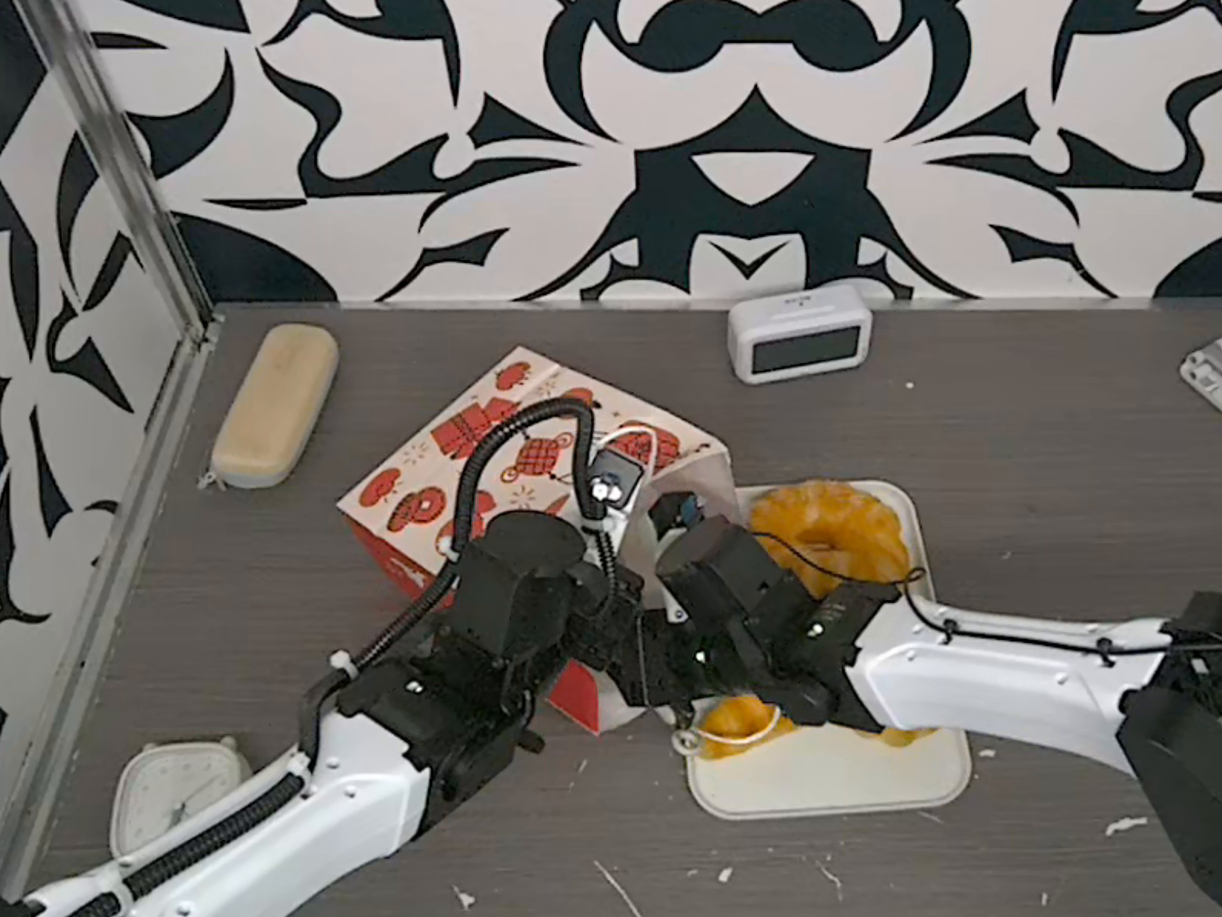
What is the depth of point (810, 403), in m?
1.151
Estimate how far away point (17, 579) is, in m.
0.957
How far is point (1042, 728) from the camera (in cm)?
58.0
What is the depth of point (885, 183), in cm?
117.0
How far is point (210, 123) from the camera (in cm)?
109.8
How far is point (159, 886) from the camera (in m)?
0.467
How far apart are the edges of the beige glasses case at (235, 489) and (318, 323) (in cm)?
18.8
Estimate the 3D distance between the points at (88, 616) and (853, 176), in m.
0.834
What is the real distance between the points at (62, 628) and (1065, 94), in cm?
103.0
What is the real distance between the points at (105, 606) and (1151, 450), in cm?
98.7
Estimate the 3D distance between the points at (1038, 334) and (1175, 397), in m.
0.147
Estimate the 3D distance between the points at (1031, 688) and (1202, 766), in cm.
9.3
